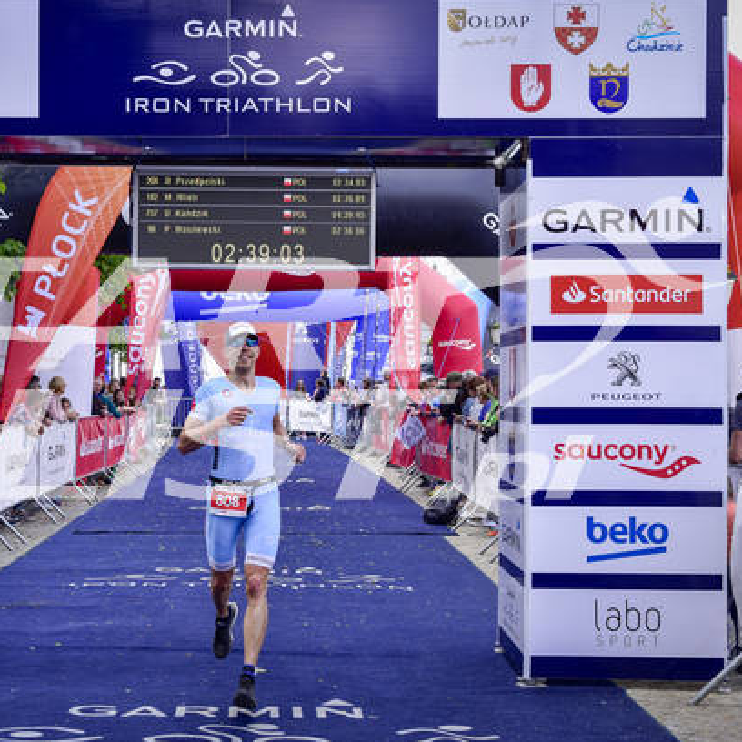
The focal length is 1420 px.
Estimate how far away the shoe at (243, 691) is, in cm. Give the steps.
Opposite edges: (250, 672), (242, 710)
Physical size across the line of sight ≈ 17.5 cm
Apparent size = √((250 − 242)² + (710 − 672)²) = 39 px
Distance from the camera = focal length × physical size / apparent size = 1420 × 17.5 / 39 = 637.2 cm
